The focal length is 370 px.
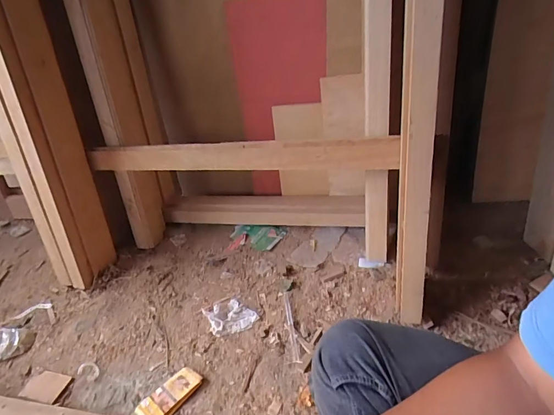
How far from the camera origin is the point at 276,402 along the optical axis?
69.1cm

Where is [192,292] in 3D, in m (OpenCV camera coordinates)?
(-0.220, 0.223, 0.971)

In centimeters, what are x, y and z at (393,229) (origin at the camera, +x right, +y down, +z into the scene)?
(33.6, 6.3, 107.6)

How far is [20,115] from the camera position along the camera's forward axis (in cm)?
81.7

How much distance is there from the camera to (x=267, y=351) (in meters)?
0.789

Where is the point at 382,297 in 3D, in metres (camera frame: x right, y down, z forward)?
(0.248, 0.212, 0.875)

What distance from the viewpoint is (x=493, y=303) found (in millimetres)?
821

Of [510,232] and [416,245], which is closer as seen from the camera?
[416,245]

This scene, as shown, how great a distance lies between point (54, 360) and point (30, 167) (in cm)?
45.1

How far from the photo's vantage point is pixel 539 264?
885mm

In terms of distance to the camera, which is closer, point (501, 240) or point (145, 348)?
point (145, 348)

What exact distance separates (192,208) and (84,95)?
1.415ft

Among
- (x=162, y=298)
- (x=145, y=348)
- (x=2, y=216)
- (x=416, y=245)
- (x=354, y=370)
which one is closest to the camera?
(x=354, y=370)

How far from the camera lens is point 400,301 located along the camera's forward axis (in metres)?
0.793

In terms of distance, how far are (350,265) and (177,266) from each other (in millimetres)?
486

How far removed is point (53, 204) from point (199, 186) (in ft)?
1.496

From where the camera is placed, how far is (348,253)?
40.30 inches

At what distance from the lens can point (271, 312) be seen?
87.7 cm

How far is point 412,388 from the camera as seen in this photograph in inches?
16.68

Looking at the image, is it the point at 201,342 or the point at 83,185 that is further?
the point at 83,185

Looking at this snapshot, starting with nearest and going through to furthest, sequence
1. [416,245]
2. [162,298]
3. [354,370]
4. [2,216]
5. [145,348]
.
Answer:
1. [354,370]
2. [416,245]
3. [145,348]
4. [162,298]
5. [2,216]

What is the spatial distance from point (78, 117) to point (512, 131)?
1141 millimetres

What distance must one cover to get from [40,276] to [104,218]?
0.883ft
